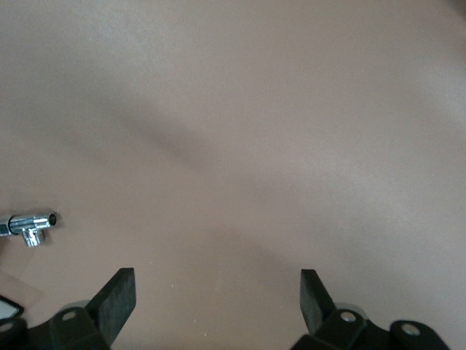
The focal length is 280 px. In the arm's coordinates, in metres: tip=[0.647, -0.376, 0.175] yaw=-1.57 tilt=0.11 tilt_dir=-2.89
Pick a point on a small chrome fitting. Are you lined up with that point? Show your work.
Small chrome fitting: pixel (30, 225)
Going straight down, the gripper lands at: (222, 201)
Offset right in the image: about -0.224 m
Offset up in the image: about -0.020 m
Image right, in the arm's axes = (cos(yaw), sin(yaw)) = (cos(-1.57), sin(-1.57)) = (0.001, -1.000)
Image up, in the arm's axes = (-sin(yaw), cos(yaw)) = (1.000, 0.001)
Move = offset right * image right + offset up * image up = -0.224 * (0.001, -1.000) + (-0.020) * (1.000, 0.001) = (-0.020, 0.224) m
New position = tip + move = (0.647, -0.376) + (-0.020, 0.224) = (0.627, -0.152) m
Distance to move = sqrt((-0.020)^2 + 0.224^2) = 0.225 m
Lined up (within 0.02 m)? 0.225 >= 0.02, so no
